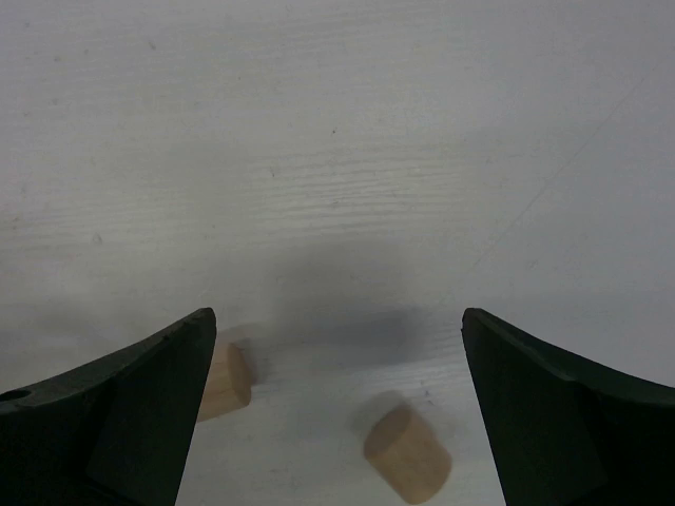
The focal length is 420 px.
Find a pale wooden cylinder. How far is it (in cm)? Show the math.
Position in the image: (402, 447)
Endpoints: (383, 478), (433, 434)
Size in pixels = sqrt((433 - 383)^2 + (478 - 434)^2) = 67 px
True size ≈ 3.1 cm
Distance from the camera = focal length * true size / size in pixels = 420 * 3.1 / 67 = 19.4 cm
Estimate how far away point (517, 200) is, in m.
0.197
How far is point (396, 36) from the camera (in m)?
0.192
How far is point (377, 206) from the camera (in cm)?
19.5
